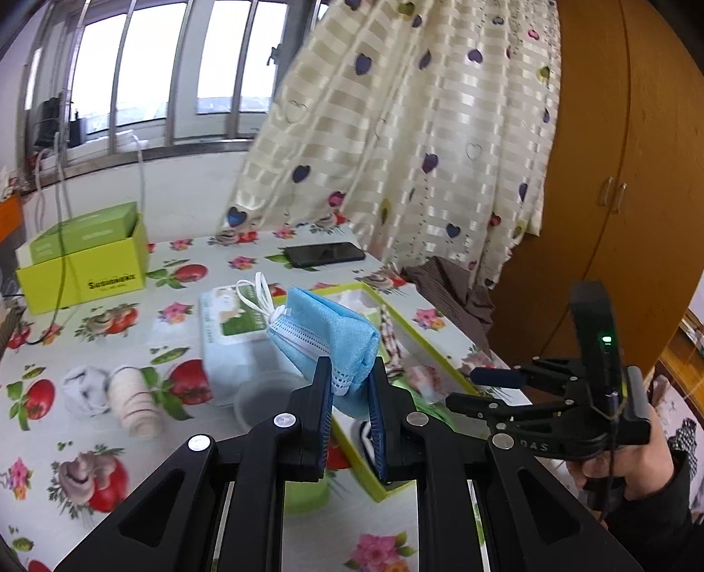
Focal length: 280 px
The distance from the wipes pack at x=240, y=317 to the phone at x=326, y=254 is 31.6cm.
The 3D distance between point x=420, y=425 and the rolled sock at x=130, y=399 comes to 25.6cm.
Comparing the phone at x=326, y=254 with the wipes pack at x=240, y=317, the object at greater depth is the phone.
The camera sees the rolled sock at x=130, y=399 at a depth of 18.1cm.
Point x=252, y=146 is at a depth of 51.2cm.
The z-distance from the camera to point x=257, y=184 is 54.7cm.
